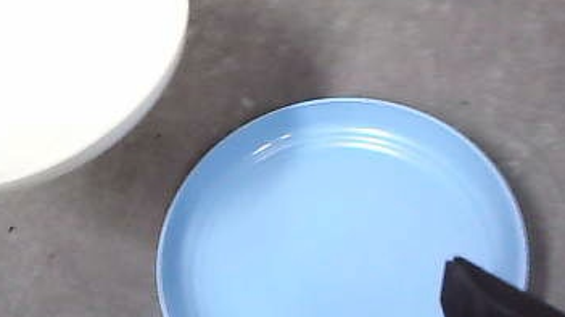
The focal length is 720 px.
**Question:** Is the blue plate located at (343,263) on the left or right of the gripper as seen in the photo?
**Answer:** The blue plate located at (343,263)? right.

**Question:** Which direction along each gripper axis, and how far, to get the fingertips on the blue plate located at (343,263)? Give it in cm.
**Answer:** Measured from the fingertips in the gripper frame, the blue plate located at (343,263) lies 9.4 centimeters to the right, 15.7 centimeters down and 24.6 centimeters forward.

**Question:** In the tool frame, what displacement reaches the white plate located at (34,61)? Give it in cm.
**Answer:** Move the gripper 8.7 centimeters to the left, 6.3 centimeters down and 32.5 centimeters forward.

